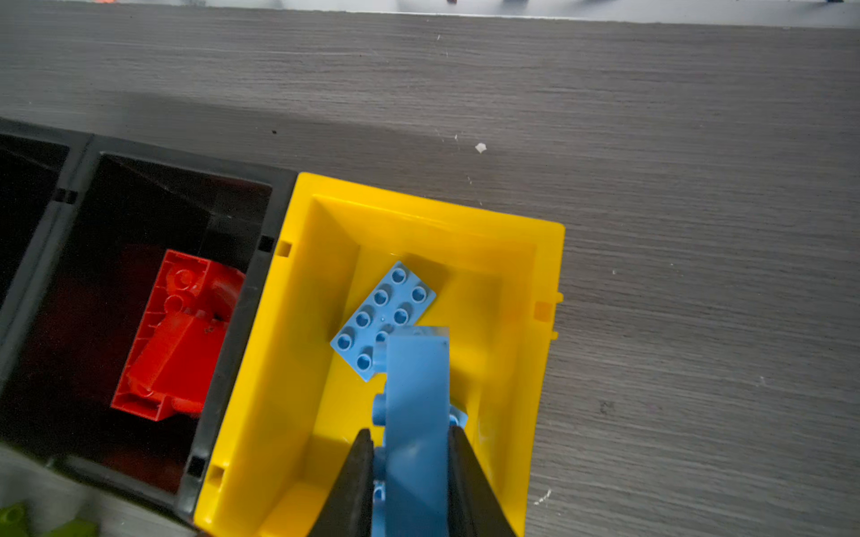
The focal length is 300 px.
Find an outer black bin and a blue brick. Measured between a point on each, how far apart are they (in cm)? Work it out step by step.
Outer black bin: at (156, 198), depth ≈ 18.5 cm
Blue brick: at (398, 300), depth ≈ 17.7 cm
Difference in the image plane ≈ 16.0 cm
Depth difference = 18.5 - 17.7 = 0.8 cm
Total distance = sqrt(difference in the image plane^2 + depth difference^2) = sqrt(16.0^2 + 0.8^2) = 16.0 cm
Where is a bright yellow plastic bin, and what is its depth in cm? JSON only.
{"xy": [288, 433], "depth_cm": 15.3}
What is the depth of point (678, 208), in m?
0.20
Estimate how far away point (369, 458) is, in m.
0.08
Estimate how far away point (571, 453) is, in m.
0.17
